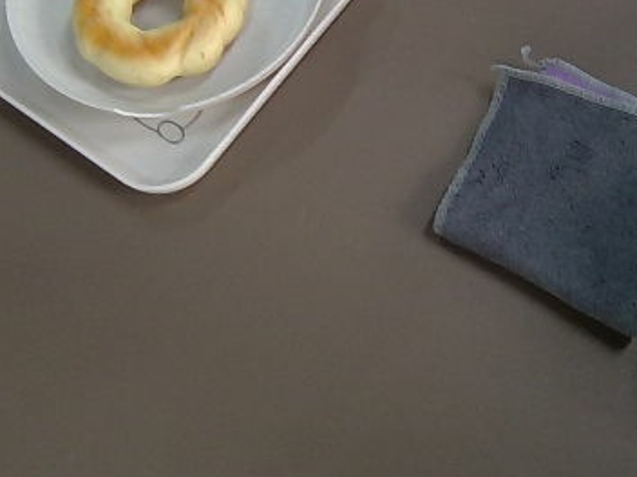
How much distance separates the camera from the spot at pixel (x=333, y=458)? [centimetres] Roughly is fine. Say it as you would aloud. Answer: forty-three centimetres
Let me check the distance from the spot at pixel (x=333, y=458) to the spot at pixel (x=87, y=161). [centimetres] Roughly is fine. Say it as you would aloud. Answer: twenty-three centimetres
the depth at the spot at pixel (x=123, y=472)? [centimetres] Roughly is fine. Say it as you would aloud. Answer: forty-four centimetres
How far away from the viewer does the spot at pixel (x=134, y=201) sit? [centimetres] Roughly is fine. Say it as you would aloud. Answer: forty-nine centimetres
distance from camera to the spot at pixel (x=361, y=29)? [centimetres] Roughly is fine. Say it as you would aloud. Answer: fifty-one centimetres
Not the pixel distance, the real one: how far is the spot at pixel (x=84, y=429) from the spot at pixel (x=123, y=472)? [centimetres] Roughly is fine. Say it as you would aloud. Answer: three centimetres
